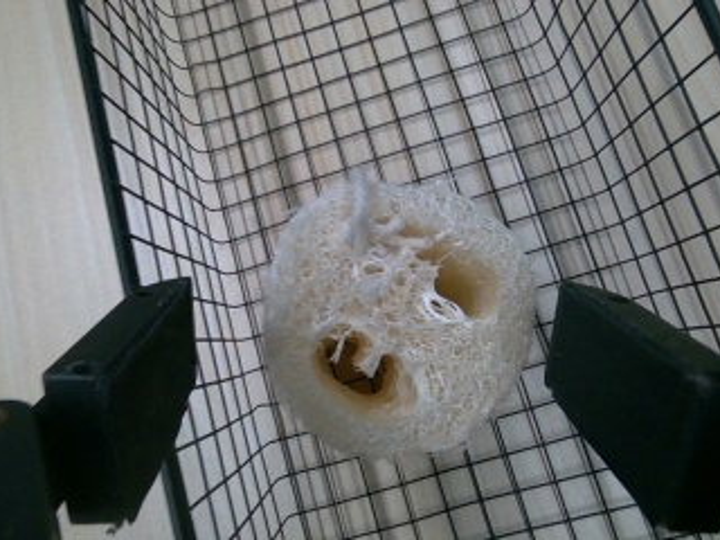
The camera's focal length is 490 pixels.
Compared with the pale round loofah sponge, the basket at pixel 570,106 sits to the right in the photo.
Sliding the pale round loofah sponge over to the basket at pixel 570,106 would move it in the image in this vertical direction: up.
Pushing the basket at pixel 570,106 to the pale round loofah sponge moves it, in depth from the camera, closer
